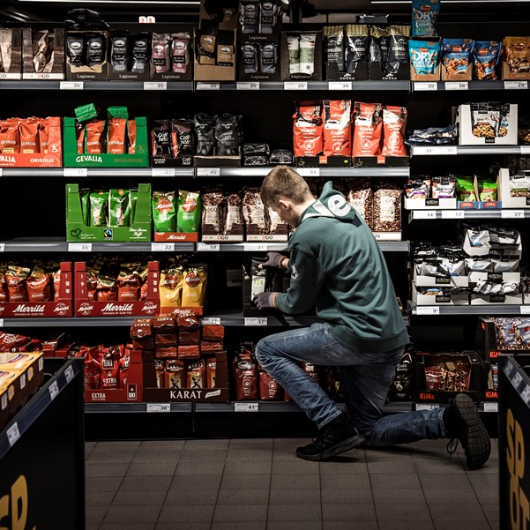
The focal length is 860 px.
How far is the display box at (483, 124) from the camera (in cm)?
503.9
